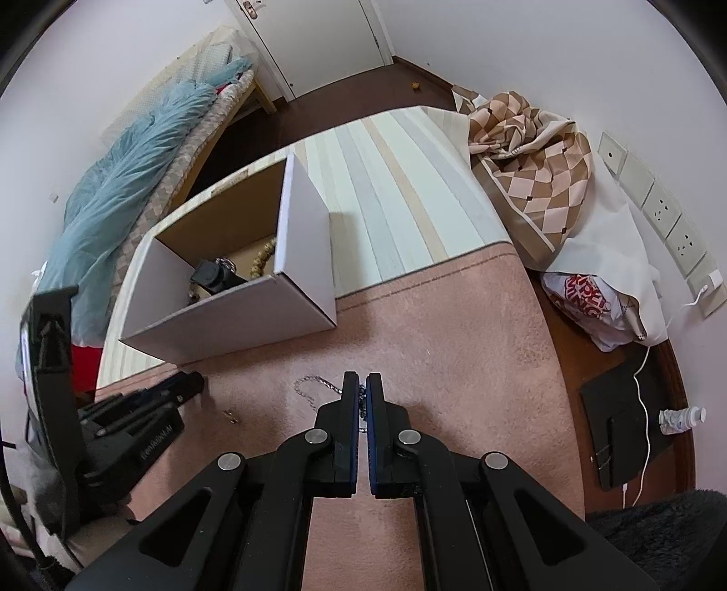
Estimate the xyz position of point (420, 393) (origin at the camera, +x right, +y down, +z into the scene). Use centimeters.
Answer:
(3.4, 4.8, 15.5)

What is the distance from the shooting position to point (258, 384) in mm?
192

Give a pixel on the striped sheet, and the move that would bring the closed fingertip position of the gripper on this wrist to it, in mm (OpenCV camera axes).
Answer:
(400, 200), offset (33, -130, 98)

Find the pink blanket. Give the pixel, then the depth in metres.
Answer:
(454,345), 0.161 metres

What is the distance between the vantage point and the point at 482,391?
0.471 feet

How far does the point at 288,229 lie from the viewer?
0.147 metres

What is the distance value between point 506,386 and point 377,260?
125mm

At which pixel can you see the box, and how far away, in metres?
[218, 318], 0.160 metres

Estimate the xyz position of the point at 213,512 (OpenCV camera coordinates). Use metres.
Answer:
(-0.034, 0.047, 0.045)

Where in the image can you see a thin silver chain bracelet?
(314, 387)

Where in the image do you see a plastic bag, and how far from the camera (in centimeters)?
(590, 304), 37.4 centimeters

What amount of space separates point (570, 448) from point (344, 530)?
0.140 meters

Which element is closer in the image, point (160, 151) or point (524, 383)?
point (524, 383)

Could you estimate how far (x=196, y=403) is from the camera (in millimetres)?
203

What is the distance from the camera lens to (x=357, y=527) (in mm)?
128

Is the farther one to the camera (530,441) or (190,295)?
(190,295)

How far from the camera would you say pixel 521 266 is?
169 mm

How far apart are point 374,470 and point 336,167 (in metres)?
0.296

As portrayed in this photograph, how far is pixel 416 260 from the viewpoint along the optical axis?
0.195 meters

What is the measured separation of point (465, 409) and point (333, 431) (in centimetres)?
9.0

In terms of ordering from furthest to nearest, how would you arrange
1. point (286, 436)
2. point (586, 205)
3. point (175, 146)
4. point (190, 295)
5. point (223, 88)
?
point (223, 88) > point (175, 146) > point (586, 205) > point (190, 295) > point (286, 436)

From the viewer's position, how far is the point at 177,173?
0.637 metres
